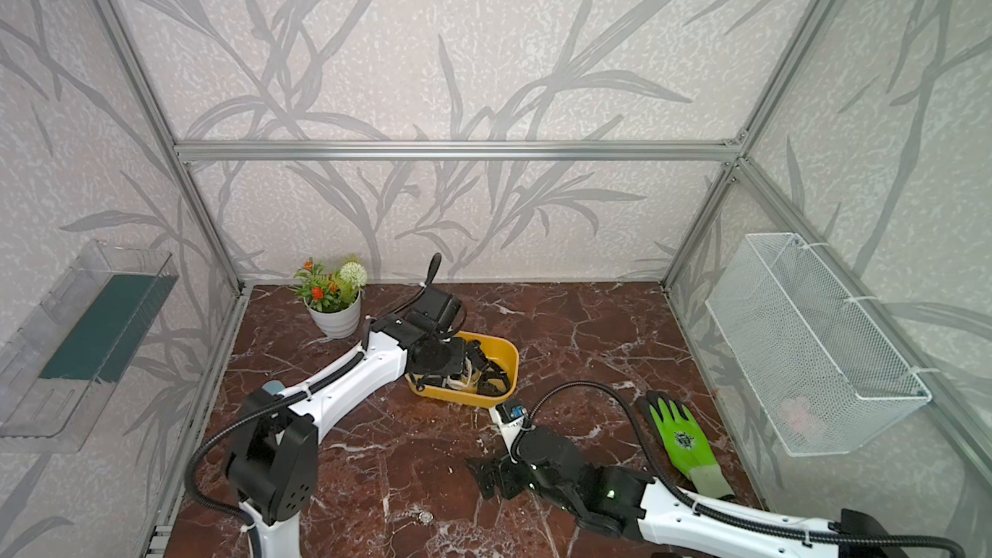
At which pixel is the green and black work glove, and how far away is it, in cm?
(683, 438), 92.3 cm
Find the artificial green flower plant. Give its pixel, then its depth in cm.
(324, 291), 100.5 cm
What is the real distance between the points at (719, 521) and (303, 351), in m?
0.877
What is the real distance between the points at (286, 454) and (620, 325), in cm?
93.0
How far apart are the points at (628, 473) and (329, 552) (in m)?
0.536
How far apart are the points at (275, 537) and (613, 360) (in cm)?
82.6
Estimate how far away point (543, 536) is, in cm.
82.7
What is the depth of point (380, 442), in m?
0.944
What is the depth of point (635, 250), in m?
1.205
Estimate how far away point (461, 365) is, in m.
0.790
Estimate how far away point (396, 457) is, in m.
0.927
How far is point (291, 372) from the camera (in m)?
1.056
